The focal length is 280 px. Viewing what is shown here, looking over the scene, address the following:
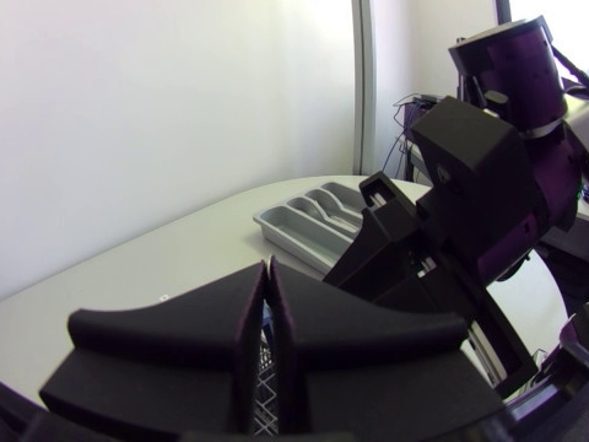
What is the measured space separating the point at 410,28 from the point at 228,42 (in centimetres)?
150.4

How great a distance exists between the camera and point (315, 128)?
1067mm

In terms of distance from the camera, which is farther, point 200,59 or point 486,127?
point 200,59

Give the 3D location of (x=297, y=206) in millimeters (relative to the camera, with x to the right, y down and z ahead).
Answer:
(8, -36, 707)

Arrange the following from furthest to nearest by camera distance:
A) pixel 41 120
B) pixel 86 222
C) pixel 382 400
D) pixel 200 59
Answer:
pixel 200 59
pixel 86 222
pixel 41 120
pixel 382 400

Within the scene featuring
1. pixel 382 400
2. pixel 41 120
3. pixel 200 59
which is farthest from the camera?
pixel 200 59

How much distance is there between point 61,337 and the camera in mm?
357

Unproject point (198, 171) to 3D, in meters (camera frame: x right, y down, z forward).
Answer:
(-0.276, -0.142, 0.757)

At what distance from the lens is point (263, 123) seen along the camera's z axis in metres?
0.87

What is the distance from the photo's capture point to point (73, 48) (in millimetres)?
377

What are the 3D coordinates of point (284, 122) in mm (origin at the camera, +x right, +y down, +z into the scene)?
(-33, -346, 935)

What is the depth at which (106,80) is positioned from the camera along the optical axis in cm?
47.4

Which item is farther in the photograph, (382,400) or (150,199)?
(150,199)

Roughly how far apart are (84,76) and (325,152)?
0.95m

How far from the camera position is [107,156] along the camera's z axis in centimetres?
54.8

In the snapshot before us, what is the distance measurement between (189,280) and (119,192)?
12.14 inches

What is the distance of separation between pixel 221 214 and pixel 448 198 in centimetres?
69.5

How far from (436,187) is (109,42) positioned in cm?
70.2

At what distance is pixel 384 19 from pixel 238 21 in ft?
3.40

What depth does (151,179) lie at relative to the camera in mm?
658

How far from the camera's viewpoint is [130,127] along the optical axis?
56.7cm

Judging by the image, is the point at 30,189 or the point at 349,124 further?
the point at 349,124

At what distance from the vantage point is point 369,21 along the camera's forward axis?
0.69m
